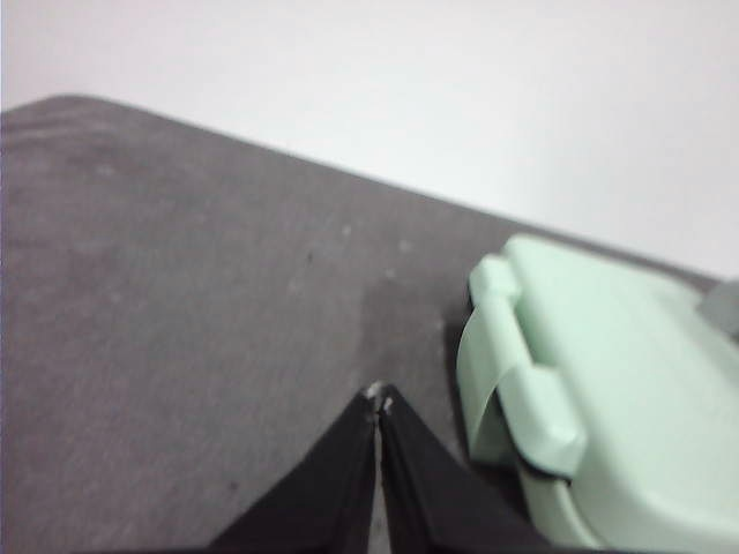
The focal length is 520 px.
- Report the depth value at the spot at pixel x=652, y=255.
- From the viewpoint of this photo, the spot at pixel x=652, y=255 is 77.4 cm away.
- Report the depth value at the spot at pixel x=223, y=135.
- From the viewpoint of this photo, the spot at pixel x=223, y=135 is 69.2 cm away.
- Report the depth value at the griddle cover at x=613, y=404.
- From the viewpoint of this photo, the griddle cover at x=613, y=404 is 24.6 cm away.
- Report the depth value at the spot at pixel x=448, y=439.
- From the viewpoint of this photo, the spot at pixel x=448, y=439 is 32.3 cm away.
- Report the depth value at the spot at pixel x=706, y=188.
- From the viewpoint of this photo, the spot at pixel x=706, y=188 is 72.4 cm away.
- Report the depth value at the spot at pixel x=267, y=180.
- From the viewpoint of this photo, the spot at pixel x=267, y=180 is 60.1 cm away.
